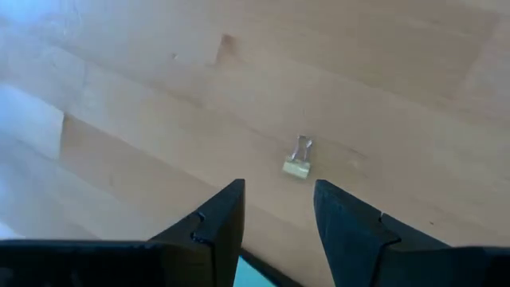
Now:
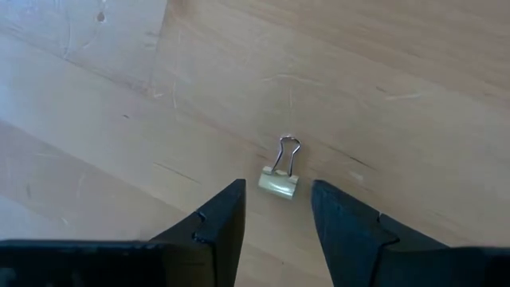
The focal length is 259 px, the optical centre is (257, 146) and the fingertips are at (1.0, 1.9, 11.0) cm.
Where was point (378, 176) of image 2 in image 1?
[373, 165]
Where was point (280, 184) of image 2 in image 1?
[298, 169]
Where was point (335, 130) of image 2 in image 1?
[339, 131]
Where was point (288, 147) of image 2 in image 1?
[303, 143]
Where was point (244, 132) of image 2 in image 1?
[272, 133]
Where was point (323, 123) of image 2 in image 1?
[328, 127]
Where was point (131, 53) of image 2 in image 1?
[193, 78]
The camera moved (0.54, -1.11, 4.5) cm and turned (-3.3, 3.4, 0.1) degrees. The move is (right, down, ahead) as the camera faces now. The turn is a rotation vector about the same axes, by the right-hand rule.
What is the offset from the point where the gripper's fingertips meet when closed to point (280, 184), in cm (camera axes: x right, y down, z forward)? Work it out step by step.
Same point in image 1: (298, 169)
Lens distortion: small
Corrected for the turn = (298, 169) rotated by (3.3, -3.4, -0.1) degrees = (282, 154)
Disparity in y = 154 - 184 = -30 px
Pixels from centre = 154 - 146 = 8 px
Depth = (focal length · move down - pixels from centre · move ahead) / disparity = (259 · (-1.11) - 8 · 4.5) / (-30) = (-287.49 - 36) / (-30) = -323.49 / (-30) = 10.8 cm
Right of the camera = (x - centre x) · depth / focal length = (280 - 257) · 10.8 / 259 = 1.0 cm
Down from the camera = (y - centre y) · depth / focal length = (184 - 146) · 10.8 / 259 = 1.6 cm
From the fingertips = (right, down, depth) - fingertips = (1.0, 1.6, 10.8) - (1.0, 1.9, 11.0) = (0.0, -0.3, -0.2) cm
Would the fingertips close on that exact spot? yes
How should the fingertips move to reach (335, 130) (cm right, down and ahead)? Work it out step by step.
Same point in image 1: (339, 131)
Lens distortion: small
Corrected for the turn = (339, 131) rotated by (3.3, -3.4, -0.1) degrees = (323, 116)
Disparity in y = 116 - 130 = -14 px
Pixels from centre = 116 - 146 = -30 px
Depth = (focal length · move down - pixels from centre · move ahead) / disparity = (259 · (-1.11) - (-30) · 4.5) / (-14) = (-287.49 - (-135)) / (-14) = -152.49 / (-14) = 10.9 cm
Right of the camera = (x - centre x) · depth / focal length = (335 - 257) · 10.9 / 259 = 3.3 cm
Down from the camera = (y - centre y) · depth / focal length = (130 - 146) · 10.9 / 259 = -0.7 cm
From the fingertips = (right, down, depth) - fingertips = (3.3, -0.7, 10.9) - (1.0, 1.9, 11.0) = (2.3, -2.6, -0.1) cm
Would the fingertips close on that exact spot? no
